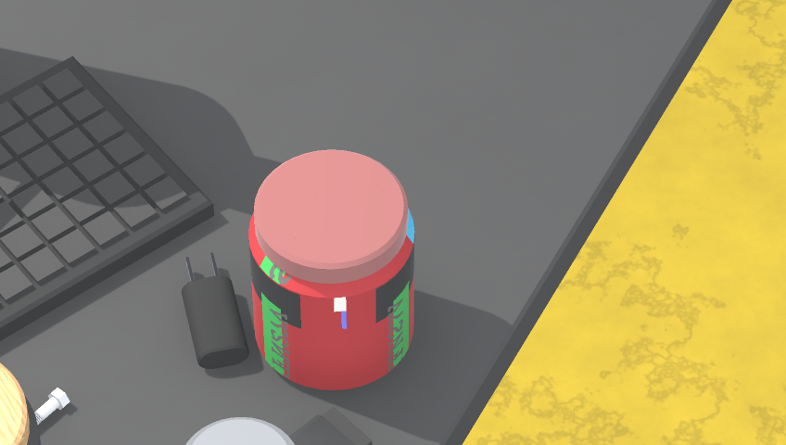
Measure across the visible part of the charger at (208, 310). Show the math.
Physical span ≈ 2.5 cm
Edge pixels: (187, 316), (236, 304)
Span in the image = √((236 − 187)² + (316 − 304)²) = 50 px
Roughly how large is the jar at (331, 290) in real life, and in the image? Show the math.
Physical span ≈ 12.0 cm
Edge pixels: (331, 149), (331, 389)
Span in the image = 389 − 149 = 240 px
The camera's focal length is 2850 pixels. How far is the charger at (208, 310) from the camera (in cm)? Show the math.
Depth = focal length × physical span ÷ span in the image = 2850 × 2.5 ÷ 50 = 142.5 cm
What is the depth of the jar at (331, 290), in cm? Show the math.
Depth = focal length × physical span ÷ span in the image = 2850 × 12.0 ÷ 240 = 142.5 cm
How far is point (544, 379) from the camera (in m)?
2.38
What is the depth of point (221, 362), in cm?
141.6
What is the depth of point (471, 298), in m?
1.45
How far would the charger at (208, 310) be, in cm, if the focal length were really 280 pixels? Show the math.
Depth = focal length × physical span ÷ span in the image = 280 × 2.5 ÷ 50 = 14.0 cm
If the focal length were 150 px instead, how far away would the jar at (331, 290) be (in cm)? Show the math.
Depth = focal length × physical span ÷ span in the image = 150 × 12.0 ÷ 240 = 7.5 cm
